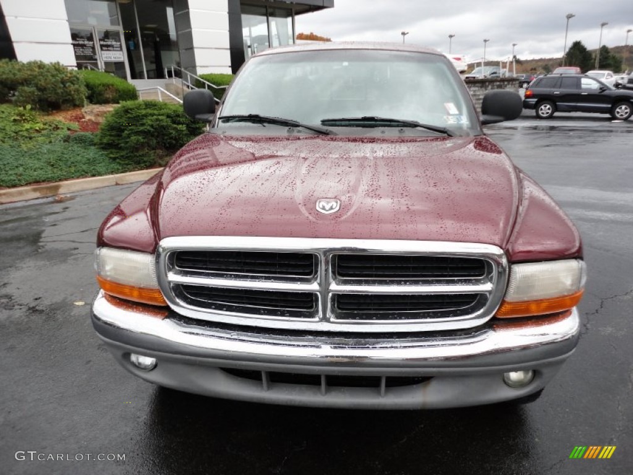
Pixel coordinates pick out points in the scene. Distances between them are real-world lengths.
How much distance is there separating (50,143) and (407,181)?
9.28 meters

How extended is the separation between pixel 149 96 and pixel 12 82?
6335 mm

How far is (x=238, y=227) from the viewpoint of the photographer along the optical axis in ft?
5.89

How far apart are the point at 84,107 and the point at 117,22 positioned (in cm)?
812

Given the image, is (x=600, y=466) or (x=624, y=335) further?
(x=624, y=335)

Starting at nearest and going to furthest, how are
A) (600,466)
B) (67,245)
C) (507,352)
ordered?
(507,352) < (600,466) < (67,245)

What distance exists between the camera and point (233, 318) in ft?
6.16

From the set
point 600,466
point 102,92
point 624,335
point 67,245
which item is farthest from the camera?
point 102,92

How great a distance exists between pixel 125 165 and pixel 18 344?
251 inches

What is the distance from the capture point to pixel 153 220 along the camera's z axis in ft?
6.48

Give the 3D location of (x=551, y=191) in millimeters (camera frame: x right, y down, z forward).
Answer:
(3547, -695, 6973)

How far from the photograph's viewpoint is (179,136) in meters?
9.38

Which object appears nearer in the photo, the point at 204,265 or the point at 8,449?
the point at 204,265

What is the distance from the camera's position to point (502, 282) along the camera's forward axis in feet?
5.74

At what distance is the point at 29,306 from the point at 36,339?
2.05ft

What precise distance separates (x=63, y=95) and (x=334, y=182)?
35.2ft

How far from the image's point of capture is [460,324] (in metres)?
1.81

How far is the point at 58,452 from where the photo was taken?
2.19 metres

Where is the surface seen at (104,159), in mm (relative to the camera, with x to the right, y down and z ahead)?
(-4082, -1508, 8914)

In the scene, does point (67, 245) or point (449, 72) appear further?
point (67, 245)

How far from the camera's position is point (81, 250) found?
191 inches

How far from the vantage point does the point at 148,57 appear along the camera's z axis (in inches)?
727

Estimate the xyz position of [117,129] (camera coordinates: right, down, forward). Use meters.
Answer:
(-3.94, -2.14, 9.16)
